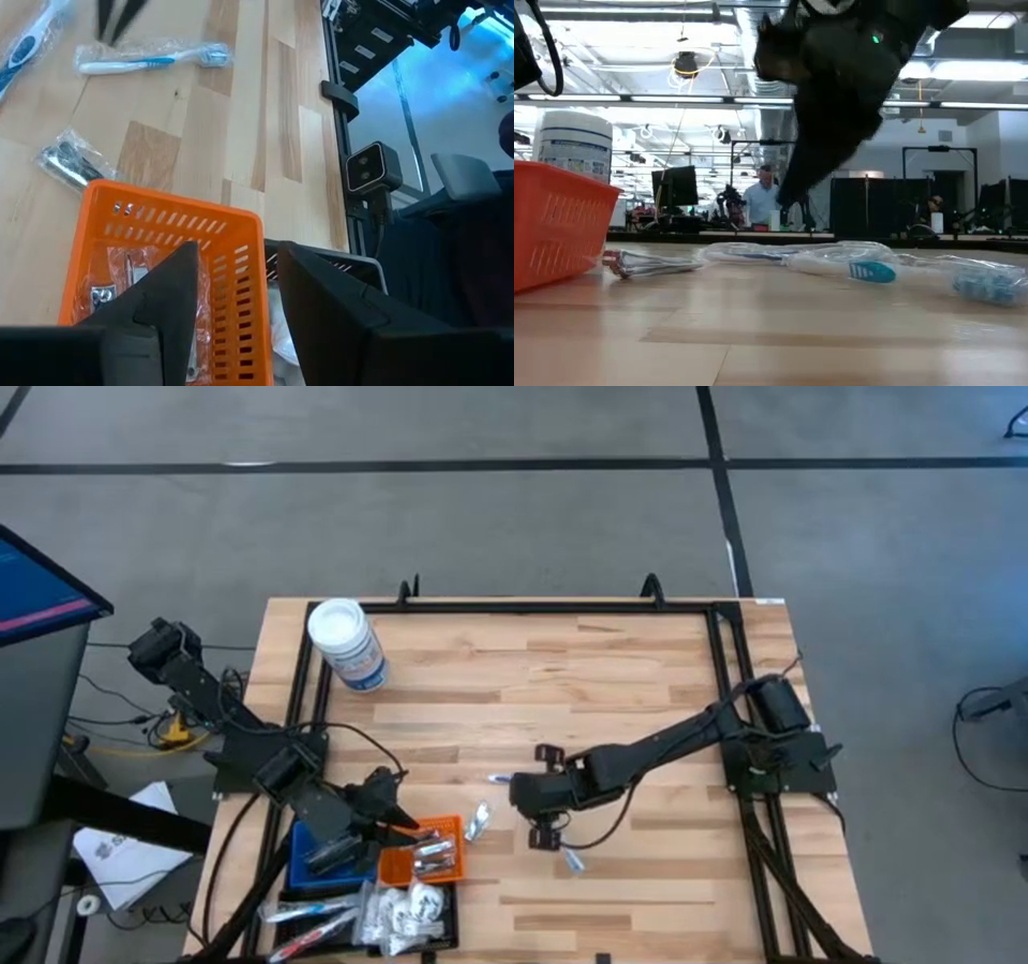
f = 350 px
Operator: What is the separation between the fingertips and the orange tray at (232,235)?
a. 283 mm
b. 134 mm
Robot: b
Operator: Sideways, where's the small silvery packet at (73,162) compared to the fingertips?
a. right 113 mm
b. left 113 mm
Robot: b
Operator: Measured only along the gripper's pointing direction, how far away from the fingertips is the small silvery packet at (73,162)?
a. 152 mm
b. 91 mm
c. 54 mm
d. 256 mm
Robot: a
